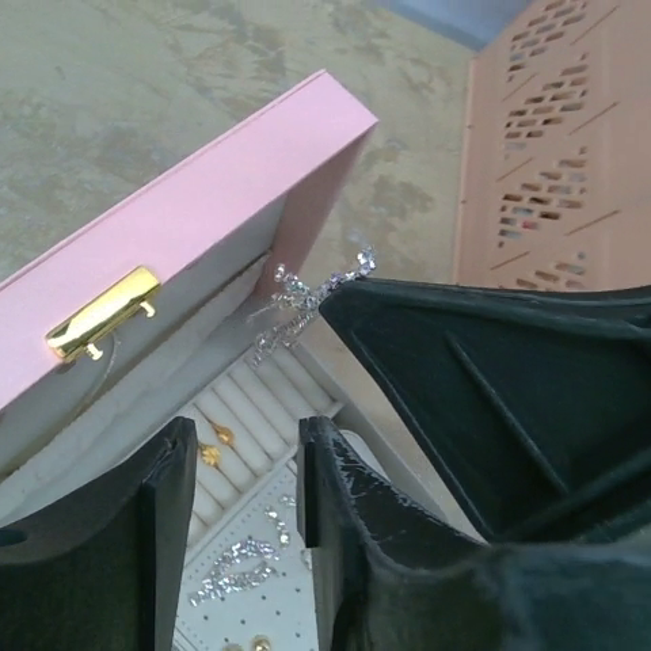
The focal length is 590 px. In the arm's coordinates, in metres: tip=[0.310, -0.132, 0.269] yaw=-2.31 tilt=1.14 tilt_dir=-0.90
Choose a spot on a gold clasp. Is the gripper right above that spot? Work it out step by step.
Gold clasp: pixel (105, 312)
Spot straight below the gripper: (134, 470)
Offset right in the image ≈ -0.038 m
Offset up in the image ≈ 0.030 m
Image right, in the arm's axes = (cos(yaw), sin(yaw)) = (cos(-2.31), sin(-2.31)) = (-0.674, -0.739)
Image up, in the arm's axes = (-sin(yaw), cos(yaw)) = (0.739, -0.674)
Move = offset right × image right + offset up × image up = -0.038 × (-0.674, -0.739) + 0.030 × (0.739, -0.674) = (0.048, 0.008) m
Goal = tip + move = (0.310, -0.132) + (0.048, 0.008) = (0.358, -0.124) m
Length of the move = √(0.048² + 0.008²) = 0.049 m
Lined up (within 0.02 m)? 0.049 ≥ 0.02, so no
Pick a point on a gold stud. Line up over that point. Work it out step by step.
Gold stud: pixel (223, 436)
Spot straight below the gripper: (134, 470)
Offset right in the image ≈ 0.041 m
Offset up in the image ≈ 0.017 m
Image right, in the arm's axes = (cos(yaw), sin(yaw)) = (cos(-2.31), sin(-2.31)) = (-0.674, -0.739)
Image up, in the arm's axes = (-sin(yaw), cos(yaw)) = (0.739, -0.674)
Move = offset right × image right + offset up × image up = 0.041 × (-0.674, -0.739) + 0.017 × (0.739, -0.674) = (-0.015, -0.042) m
Goal = tip + move = (0.310, -0.132) + (-0.015, -0.042) = (0.295, -0.174) m
Length of the move = √((-0.015)² + (-0.042)²) = 0.045 m
Lined up already (within 0.02 m)? 0.045 ≥ 0.02, so no
